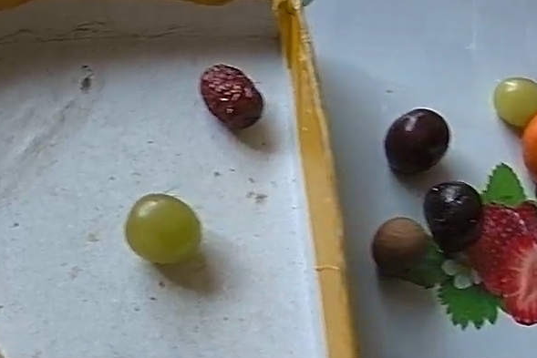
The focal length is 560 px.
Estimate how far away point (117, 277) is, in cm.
19.2
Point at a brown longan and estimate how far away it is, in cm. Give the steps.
Pixel: (401, 246)
Edges: (374, 259), (425, 233)
Span in the image = √((425 - 374)² + (259 - 233)²) = 57 px
True span ≈ 2.1 cm
Distance from the camera = focal length · true span / span in the image = 560 · 2.1 / 57 = 20.6 cm
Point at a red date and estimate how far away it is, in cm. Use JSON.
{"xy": [230, 96], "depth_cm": 21.0}
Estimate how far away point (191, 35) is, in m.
0.24
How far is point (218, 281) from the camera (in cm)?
19.9
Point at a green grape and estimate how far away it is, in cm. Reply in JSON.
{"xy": [520, 100], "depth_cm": 24.6}
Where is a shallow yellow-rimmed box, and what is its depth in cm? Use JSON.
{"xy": [323, 185], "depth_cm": 18.5}
